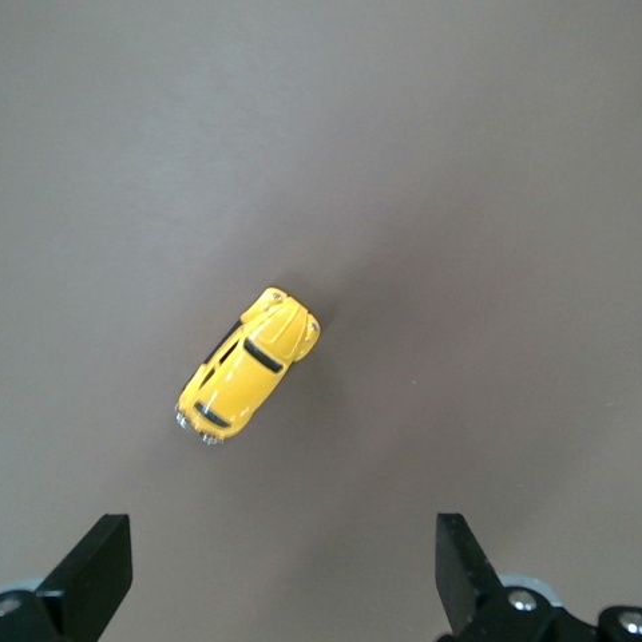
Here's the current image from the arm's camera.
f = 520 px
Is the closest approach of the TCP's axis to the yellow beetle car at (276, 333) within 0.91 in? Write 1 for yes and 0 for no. 0
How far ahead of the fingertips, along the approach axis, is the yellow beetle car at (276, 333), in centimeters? 16.6 cm
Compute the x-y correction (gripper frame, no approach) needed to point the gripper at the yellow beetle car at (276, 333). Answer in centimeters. 1.6 cm left, 4.4 cm up
